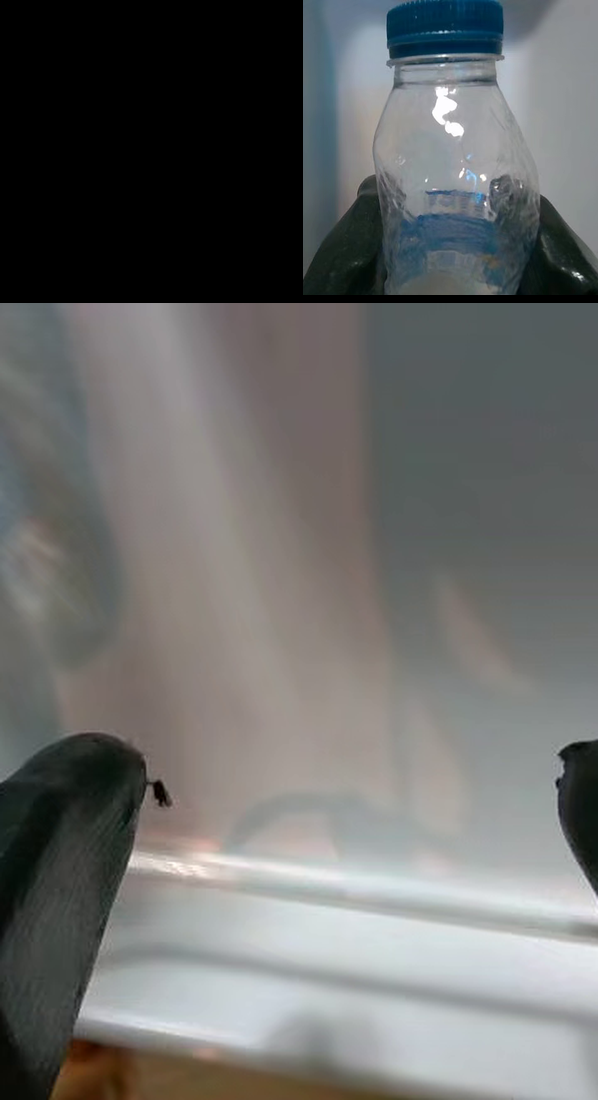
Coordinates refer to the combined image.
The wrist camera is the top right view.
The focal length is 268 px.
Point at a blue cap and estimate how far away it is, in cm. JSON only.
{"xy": [444, 27], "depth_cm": 5.7}
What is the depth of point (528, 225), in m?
0.064
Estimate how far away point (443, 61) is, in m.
0.063
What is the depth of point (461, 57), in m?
0.062
